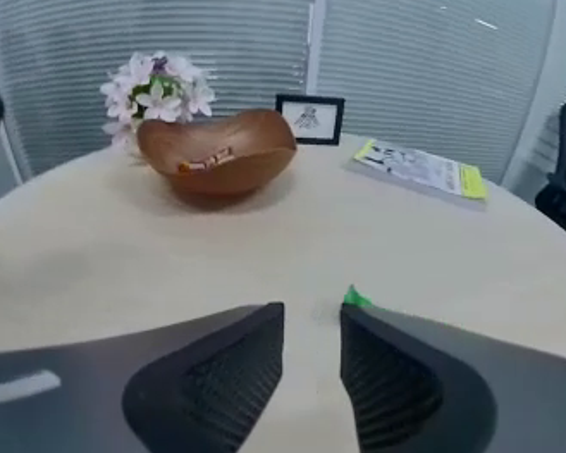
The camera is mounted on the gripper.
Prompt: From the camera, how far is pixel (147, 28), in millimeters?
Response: Approximately 571 mm.

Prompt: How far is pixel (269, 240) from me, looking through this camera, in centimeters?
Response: Pixel (269, 240) sits about 30.9 cm away.

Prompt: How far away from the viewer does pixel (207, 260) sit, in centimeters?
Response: 28.0 cm or so.

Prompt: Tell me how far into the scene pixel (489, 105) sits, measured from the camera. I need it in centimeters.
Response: 78.9 cm or so.

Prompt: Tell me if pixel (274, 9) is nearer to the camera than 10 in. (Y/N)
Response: N

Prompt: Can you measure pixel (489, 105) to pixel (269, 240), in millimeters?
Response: approx 1098 mm

